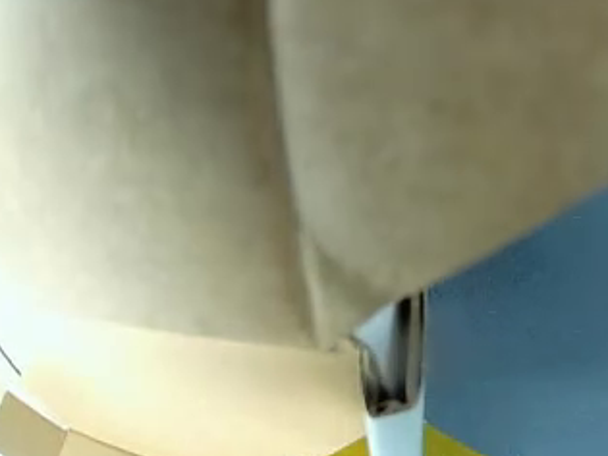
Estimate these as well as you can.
the spot at (495, 259)/the spot at (273, 412) farther from lens	the spot at (495, 259)
distant one of the spot at (255, 420), the spot at (105, 389)	the spot at (105, 389)
the spot at (556, 433) depth estimate	0.130 m
the spot at (583, 230) distance from viewpoint	0.122 m
distance camera to the spot at (585, 337)	0.123 m
real distance the spot at (583, 230) to the spot at (255, 420)	0.132 m
